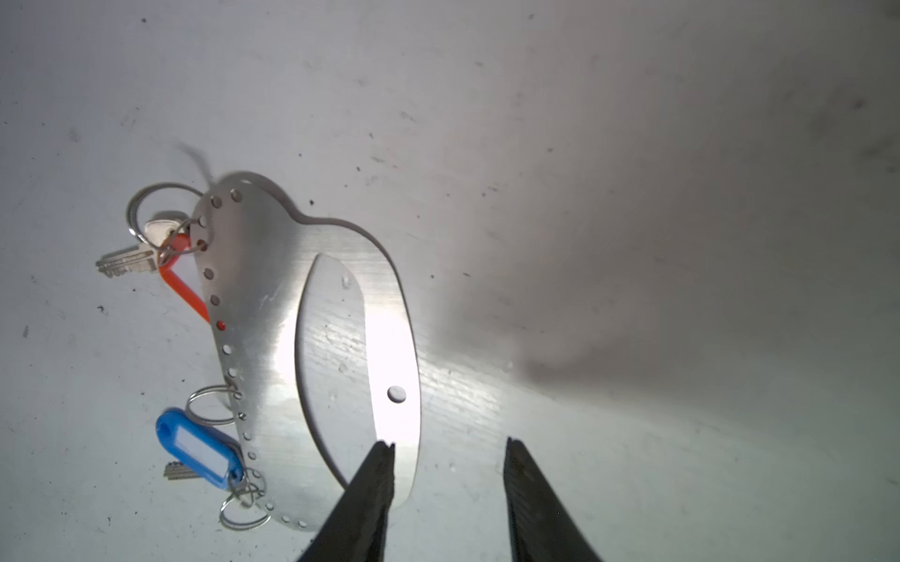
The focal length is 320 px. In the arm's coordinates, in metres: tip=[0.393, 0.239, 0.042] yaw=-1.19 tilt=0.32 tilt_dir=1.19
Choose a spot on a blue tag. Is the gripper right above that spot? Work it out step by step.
Blue tag: at (199, 450)
Spot straight below the gripper: (462, 396)
Error right in the picture ≈ -0.130 m
Error up in the picture ≈ -0.046 m
Picture right, in the arm's axes = (cos(yaw), sin(yaw)) = (cos(-1.19), sin(-1.19)) = (0.372, -0.928)
Picture up, in the arm's axes = (-sin(yaw), cos(yaw)) = (0.928, 0.372)
Move = error right · picture right + error up · picture up = -0.130 · (0.372, -0.928) + (-0.046) · (0.928, 0.372) = (-0.091, 0.104) m
Goal = tip + move = (0.393, 0.239) + (-0.091, 0.104) = (0.302, 0.343) m
Length of the move = √((-0.091)² + 0.104²) = 0.138 m
Lined up (within 0.02 m)? 0.138 ≥ 0.02, so no
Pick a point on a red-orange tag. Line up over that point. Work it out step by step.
Red-orange tag: at (183, 287)
Spot straight below the gripper: (462, 396)
Error right in the picture ≈ -0.118 m
Error up in the picture ≈ 0.034 m
Picture right, in the arm's axes = (cos(yaw), sin(yaw)) = (cos(-1.19), sin(-1.19)) = (0.372, -0.928)
Picture up, in the arm's axes = (-sin(yaw), cos(yaw)) = (0.928, 0.372)
Move = error right · picture right + error up · picture up = -0.118 · (0.372, -0.928) + 0.034 · (0.928, 0.372) = (-0.012, 0.122) m
Goal = tip + move = (0.393, 0.239) + (-0.012, 0.122) = (0.381, 0.361) m
Length of the move = √((-0.012)² + 0.122²) = 0.123 m
Lined up to begin with (within 0.02 m)? 0.123 ≥ 0.02, so no
